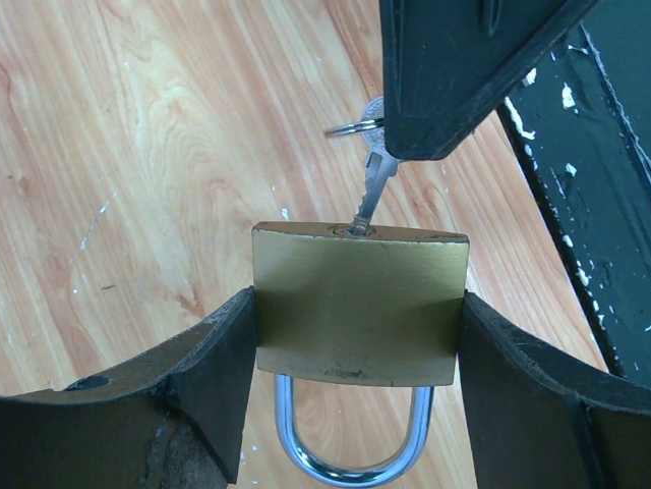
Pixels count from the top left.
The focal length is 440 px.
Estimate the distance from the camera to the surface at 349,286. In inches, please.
5.2 inches

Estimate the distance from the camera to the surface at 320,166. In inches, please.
9.9 inches

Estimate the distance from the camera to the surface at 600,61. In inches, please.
9.9 inches

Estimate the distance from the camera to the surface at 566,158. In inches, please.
9.8 inches

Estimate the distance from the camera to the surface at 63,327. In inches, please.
9.7 inches

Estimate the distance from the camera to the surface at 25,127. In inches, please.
10.0 inches

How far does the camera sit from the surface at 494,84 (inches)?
3.8 inches

